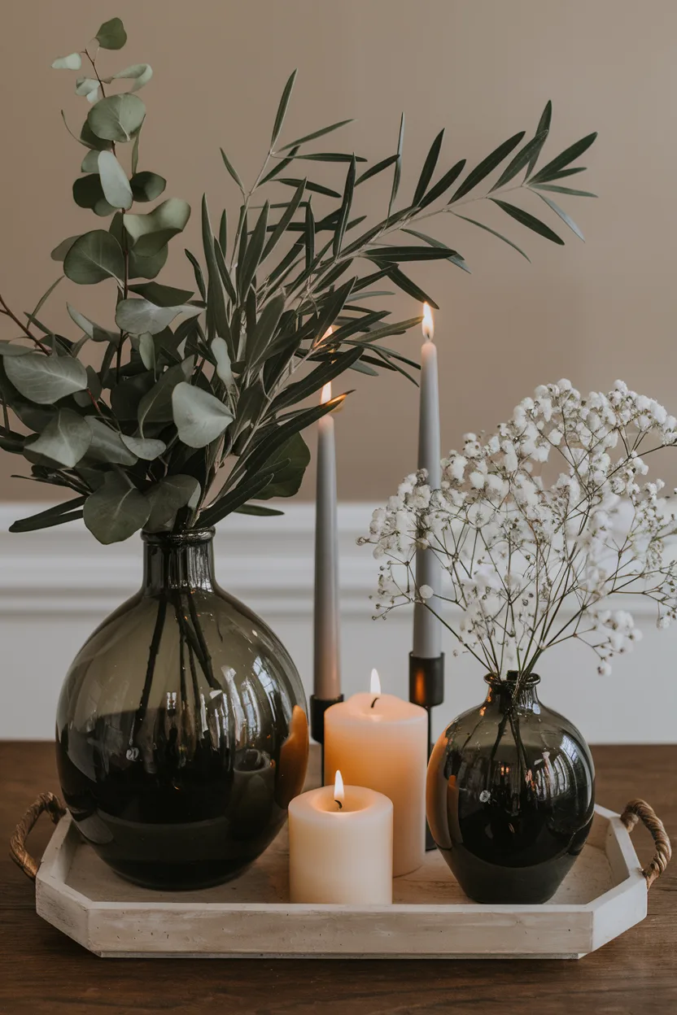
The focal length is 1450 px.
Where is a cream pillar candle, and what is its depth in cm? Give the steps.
Position in the image: (384, 761)
Endpoints: (360, 694), (421, 864)
Size in pixels = √((421 - 360)² + (864 - 694)²) = 181 px
True size ≈ 13.5 cm
Depth = focal length × true size / size in pixels = 1450 × 13.5 / 181 = 108.1 cm
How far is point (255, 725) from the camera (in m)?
0.999
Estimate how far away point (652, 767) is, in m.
1.334
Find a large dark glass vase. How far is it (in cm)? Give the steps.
Position in the image: (181, 728)
Endpoints: (179, 886), (185, 533)
Size in pixels = √((185 - 179)² + (886 - 533)²) = 353 px
True size ≈ 24.3 cm
Depth = focal length × true size / size in pixels = 1450 × 24.3 / 353 = 99.8 cm
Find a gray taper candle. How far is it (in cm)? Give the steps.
Position in the image: (325, 564)
Endpoints: (325, 385), (328, 699)
Size in pixels = √((328 - 325)² + (699 - 385)²) = 314 px
True size ≈ 24.3 cm
Depth = focal length × true size / size in pixels = 1450 × 24.3 / 314 = 112.2 cm
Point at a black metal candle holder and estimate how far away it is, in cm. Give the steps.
Position in the image: (427, 699)
Endpoints: (425, 659), (430, 848)
Size in pixels = √((430 - 425)² + (848 - 659)²) = 189 px
True size ≈ 14.6 cm
Depth = focal length × true size / size in pixels = 1450 × 14.6 / 189 = 112.0 cm
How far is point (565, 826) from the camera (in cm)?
97.3
